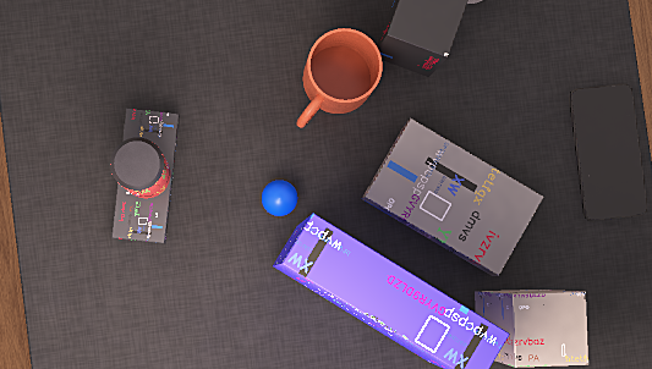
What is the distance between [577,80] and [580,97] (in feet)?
0.073

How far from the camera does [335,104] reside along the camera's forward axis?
4.466 feet

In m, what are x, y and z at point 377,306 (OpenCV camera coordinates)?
(0.045, 0.107, 1.120)

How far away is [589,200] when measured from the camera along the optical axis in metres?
1.438

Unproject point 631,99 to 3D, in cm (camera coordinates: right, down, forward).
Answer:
(34.7, -9.6, 145.0)

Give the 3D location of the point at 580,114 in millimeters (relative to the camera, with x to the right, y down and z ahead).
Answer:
(288, -79, 1444)

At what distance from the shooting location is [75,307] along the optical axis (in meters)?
1.397

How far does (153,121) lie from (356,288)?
15.12 inches

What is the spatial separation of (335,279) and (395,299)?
0.056m

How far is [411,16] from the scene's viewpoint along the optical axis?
131.2 cm

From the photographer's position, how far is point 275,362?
140.8cm

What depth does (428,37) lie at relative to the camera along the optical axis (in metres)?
1.312

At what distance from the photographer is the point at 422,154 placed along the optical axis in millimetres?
1395

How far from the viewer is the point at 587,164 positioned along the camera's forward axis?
144.1 centimetres

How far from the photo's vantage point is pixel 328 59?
1.432 meters
